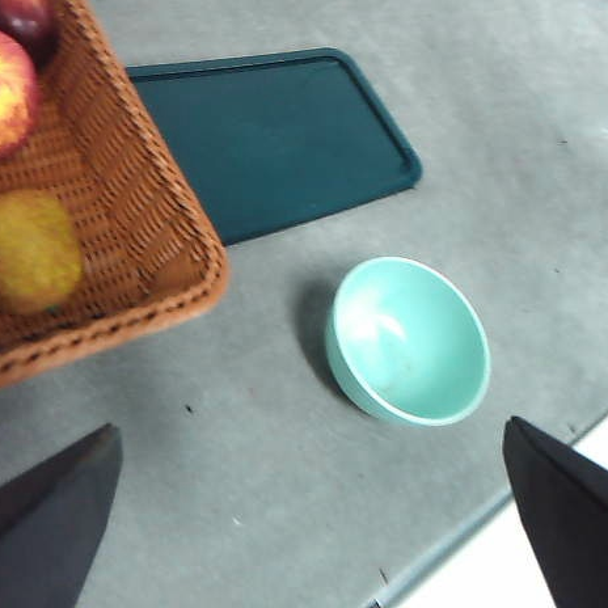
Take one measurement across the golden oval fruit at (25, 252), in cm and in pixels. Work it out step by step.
True size ≈ 6.6 cm
Opposite edges: (8, 192), (43, 310)
Apparent size = √((43 - 8)² + (310 - 192)²) = 123 px
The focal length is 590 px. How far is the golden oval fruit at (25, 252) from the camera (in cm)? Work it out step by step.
Depth = focal length · true size / apparent size = 590 · 6.6 / 123 = 31.7 cm
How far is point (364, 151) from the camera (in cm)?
54.0
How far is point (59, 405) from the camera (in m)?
0.339
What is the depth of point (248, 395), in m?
0.390
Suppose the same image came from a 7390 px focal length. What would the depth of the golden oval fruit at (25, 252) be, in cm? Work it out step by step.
Depth = focal length · true size / apparent size = 7390 · 6.6 / 123 = 396.5 cm
